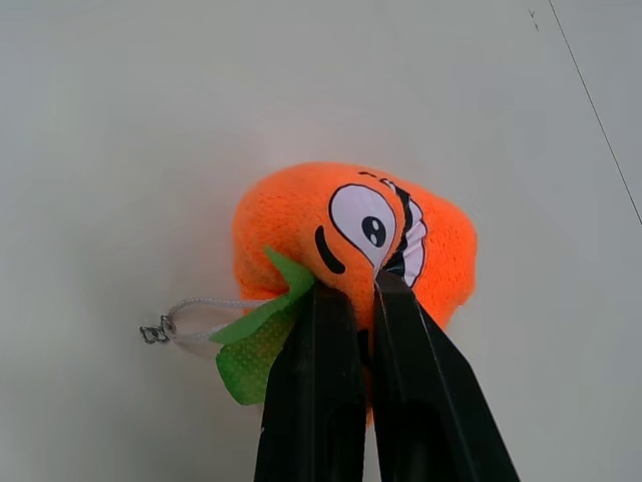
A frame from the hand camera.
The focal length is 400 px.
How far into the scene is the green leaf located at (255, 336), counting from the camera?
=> 9 cm
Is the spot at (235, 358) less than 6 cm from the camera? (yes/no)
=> no
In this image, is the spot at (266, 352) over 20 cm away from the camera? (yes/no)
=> no
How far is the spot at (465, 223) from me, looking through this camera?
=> 13 cm
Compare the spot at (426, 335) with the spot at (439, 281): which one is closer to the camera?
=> the spot at (426, 335)
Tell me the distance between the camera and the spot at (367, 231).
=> 9 cm
